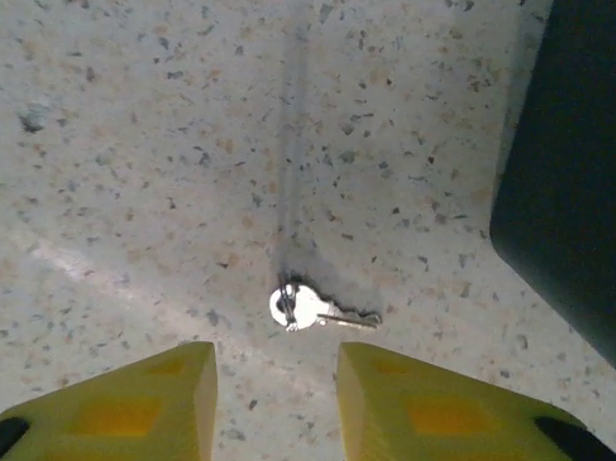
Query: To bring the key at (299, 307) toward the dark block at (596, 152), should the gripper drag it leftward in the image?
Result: no
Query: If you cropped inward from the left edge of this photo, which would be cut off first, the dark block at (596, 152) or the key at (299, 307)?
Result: the key
